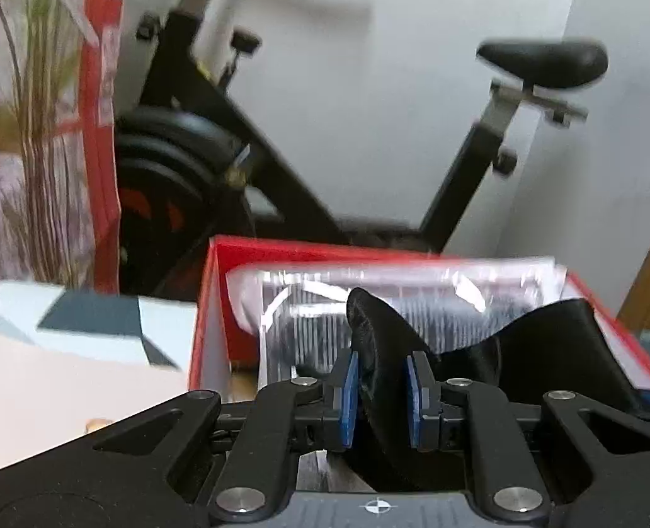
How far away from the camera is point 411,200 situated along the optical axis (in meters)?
1.133

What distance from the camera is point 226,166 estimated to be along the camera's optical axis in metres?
0.789

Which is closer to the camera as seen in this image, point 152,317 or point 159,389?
point 159,389

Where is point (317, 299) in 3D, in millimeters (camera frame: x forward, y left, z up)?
(326, 6, -25)

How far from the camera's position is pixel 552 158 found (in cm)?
97.4

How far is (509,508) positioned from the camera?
0.055 metres

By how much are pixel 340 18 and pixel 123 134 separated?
0.522 meters

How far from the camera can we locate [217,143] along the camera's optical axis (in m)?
0.775

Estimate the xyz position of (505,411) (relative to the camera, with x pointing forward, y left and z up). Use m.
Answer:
(0.084, -0.035, -0.029)

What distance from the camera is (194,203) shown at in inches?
32.15

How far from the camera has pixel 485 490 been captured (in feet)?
0.195

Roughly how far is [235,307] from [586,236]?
776 millimetres

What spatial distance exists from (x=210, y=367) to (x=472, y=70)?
3.193ft

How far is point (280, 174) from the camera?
0.829 metres

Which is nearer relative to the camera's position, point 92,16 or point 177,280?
point 92,16

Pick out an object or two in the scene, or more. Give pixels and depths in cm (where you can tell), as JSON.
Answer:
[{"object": "pale printed cloth", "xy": [11, 410], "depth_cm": 29.6}, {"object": "exercise bike", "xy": [274, 167], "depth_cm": 82.3}, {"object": "shiny clear plastic packet", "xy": [406, 290]}, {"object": "red box", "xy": [212, 302]}]

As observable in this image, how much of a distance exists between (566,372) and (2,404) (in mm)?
385

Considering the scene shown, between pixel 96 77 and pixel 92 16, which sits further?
pixel 96 77
